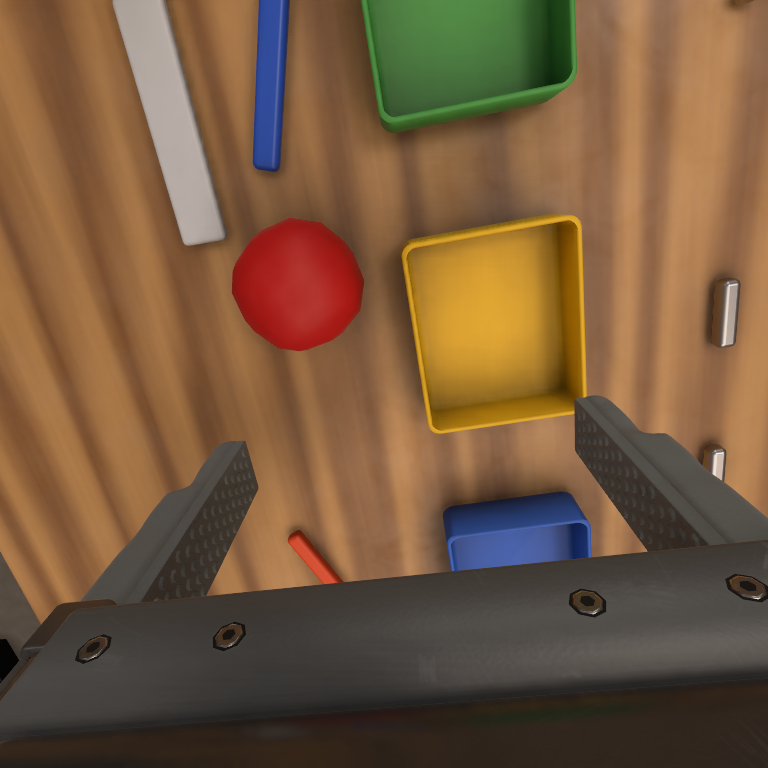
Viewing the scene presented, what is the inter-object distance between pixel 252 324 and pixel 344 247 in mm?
66

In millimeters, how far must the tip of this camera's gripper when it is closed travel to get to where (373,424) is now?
183

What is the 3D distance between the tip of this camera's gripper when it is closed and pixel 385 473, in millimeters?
202

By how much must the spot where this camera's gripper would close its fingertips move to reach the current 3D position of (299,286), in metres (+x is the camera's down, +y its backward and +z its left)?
(-0.071, -0.078, 0.052)

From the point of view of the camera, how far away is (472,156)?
281 mm

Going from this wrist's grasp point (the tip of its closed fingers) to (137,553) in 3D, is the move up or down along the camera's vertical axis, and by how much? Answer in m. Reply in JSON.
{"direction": "down", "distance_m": 0.019}

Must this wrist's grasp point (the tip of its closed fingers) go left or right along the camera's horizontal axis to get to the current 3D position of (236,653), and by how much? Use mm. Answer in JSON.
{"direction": "left", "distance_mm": 29}

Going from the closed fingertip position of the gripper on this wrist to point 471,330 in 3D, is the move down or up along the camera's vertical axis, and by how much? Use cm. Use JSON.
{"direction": "up", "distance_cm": 5.7}

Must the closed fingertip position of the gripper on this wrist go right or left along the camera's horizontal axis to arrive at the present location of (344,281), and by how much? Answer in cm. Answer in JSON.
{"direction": "left", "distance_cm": 3.0}

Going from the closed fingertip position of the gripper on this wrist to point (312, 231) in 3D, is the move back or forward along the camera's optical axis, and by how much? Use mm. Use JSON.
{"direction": "forward", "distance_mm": 84}

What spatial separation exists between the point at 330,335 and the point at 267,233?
0.063 meters

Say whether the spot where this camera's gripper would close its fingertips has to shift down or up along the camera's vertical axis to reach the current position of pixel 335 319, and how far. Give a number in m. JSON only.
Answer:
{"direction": "up", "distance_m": 0.056}

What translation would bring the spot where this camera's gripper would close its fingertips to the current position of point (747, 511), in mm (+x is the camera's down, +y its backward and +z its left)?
(4, 69, -63)

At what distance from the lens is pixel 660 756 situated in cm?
4.5

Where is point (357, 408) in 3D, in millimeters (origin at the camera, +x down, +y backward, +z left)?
(18, -340, 19)

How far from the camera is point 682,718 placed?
0.048 metres

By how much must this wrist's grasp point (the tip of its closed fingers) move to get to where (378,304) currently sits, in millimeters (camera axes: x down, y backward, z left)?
(-74, -151, 12)

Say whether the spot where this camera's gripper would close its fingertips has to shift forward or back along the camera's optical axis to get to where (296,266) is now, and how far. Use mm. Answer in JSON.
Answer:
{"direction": "forward", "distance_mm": 77}

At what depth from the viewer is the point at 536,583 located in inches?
2.69

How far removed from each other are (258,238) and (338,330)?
0.209 ft
